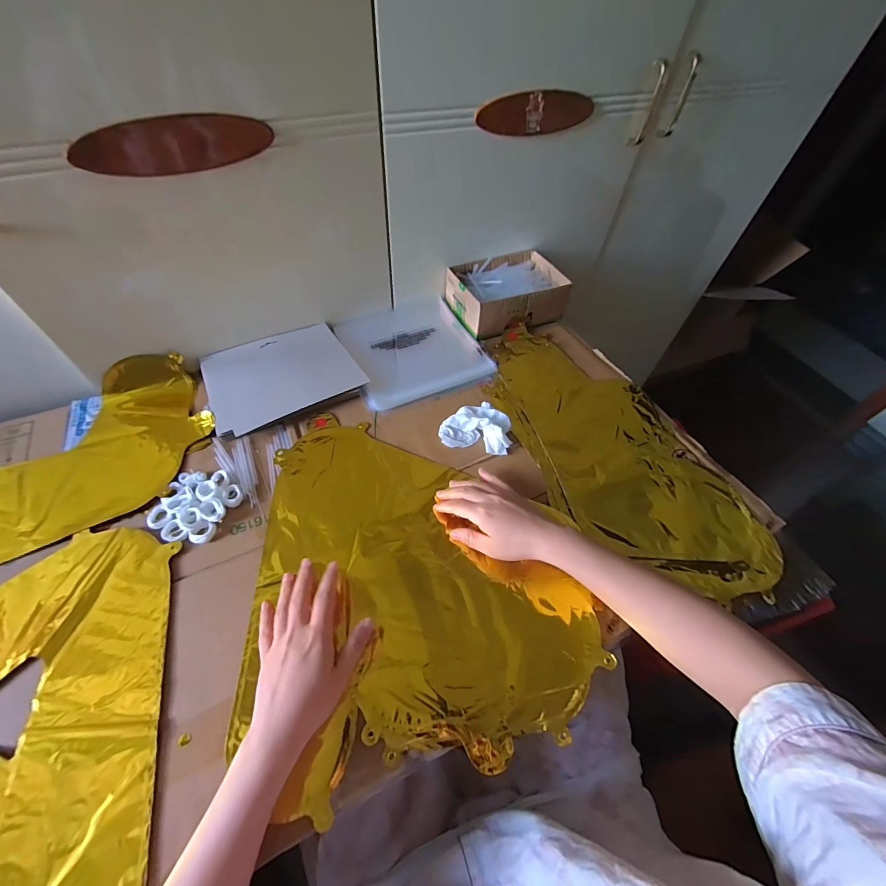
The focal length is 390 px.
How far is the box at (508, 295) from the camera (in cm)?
68.1
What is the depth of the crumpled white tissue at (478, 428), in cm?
53.1
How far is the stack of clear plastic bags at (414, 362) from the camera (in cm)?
63.8
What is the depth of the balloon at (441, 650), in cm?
43.9
